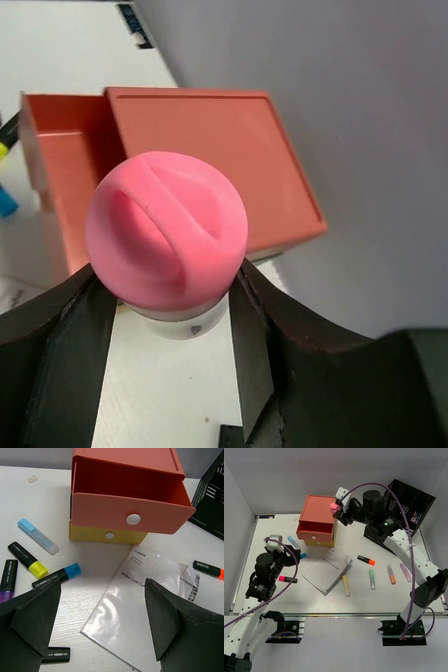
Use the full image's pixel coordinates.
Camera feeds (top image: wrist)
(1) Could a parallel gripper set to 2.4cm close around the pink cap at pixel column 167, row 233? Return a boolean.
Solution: false
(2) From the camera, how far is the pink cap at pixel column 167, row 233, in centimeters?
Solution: 10.0cm
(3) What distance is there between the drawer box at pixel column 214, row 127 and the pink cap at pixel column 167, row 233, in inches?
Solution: 12.6in
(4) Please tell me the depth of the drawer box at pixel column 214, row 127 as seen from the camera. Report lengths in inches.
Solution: 15.9in
